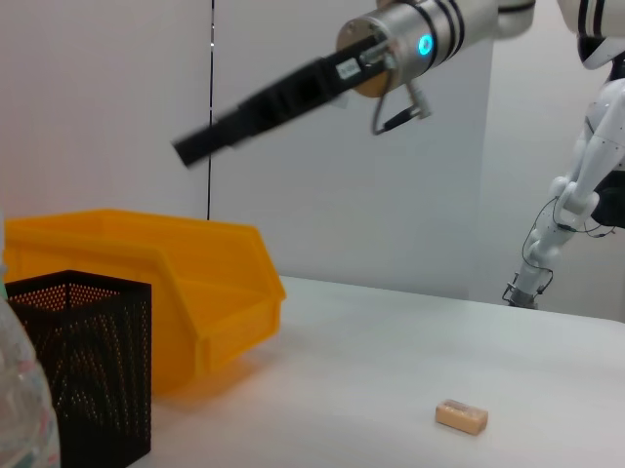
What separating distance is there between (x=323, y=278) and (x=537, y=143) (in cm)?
178.1

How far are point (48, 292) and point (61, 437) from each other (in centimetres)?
10.3

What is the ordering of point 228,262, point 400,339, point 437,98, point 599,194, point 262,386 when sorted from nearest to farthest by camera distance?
point 262,386 → point 228,262 → point 400,339 → point 437,98 → point 599,194

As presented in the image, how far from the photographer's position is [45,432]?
18.3 centimetres

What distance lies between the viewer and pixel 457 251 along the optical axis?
822 millimetres

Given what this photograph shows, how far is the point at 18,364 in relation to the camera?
174 mm

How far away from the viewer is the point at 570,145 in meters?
2.329

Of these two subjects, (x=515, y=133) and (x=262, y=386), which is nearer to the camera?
(x=262, y=386)

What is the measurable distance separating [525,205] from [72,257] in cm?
222.4

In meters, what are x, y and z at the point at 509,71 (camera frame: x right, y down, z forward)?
(0.796, -0.648, 2.353)

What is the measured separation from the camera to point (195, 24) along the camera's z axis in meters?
0.826

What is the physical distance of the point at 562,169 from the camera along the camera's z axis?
2.349 metres

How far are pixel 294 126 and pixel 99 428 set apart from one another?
590 mm

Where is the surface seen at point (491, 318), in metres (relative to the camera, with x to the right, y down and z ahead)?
(0.224, 0.099, 0.723)

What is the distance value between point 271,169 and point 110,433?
57.3 centimetres

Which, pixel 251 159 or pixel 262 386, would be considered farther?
pixel 251 159

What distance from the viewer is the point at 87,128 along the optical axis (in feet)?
2.524

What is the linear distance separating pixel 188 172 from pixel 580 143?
1558 millimetres

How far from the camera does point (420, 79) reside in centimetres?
79.7

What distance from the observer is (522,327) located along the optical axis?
2.272 feet

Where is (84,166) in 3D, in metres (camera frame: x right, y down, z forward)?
(-0.288, -0.091, 0.779)

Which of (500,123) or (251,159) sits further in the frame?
(500,123)

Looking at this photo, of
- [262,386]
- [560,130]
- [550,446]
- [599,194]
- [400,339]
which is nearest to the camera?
[550,446]
